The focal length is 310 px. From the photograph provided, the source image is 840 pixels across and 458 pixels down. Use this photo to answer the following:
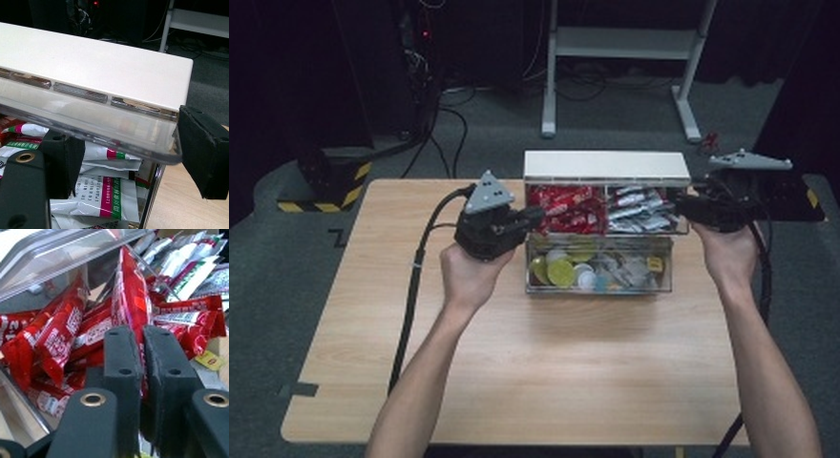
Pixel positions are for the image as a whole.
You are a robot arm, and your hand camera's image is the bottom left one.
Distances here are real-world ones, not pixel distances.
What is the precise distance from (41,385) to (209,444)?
0.13 meters

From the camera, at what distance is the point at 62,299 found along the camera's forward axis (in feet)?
0.66

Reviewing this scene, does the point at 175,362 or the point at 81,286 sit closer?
the point at 175,362

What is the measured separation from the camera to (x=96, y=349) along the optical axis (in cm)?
18.1

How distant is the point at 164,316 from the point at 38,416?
0.329 feet

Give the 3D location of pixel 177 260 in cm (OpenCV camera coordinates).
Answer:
(5.0, -6.6, 24.2)

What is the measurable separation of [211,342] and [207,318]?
0.20 m

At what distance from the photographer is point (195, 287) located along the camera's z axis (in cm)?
23.1

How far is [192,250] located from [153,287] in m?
0.08

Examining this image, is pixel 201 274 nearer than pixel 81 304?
No

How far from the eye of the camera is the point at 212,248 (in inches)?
10.76

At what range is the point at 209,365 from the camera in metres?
0.36

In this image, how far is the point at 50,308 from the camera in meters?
0.20

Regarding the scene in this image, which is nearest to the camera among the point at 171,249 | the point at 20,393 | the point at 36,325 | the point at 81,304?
the point at 20,393

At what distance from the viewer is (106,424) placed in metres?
0.06

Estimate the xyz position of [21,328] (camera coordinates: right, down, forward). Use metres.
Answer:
(-0.056, -0.009, 0.183)

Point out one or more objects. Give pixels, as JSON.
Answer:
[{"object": "red packet", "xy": [132, 297]}]

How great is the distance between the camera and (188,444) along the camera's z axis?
0.08 m
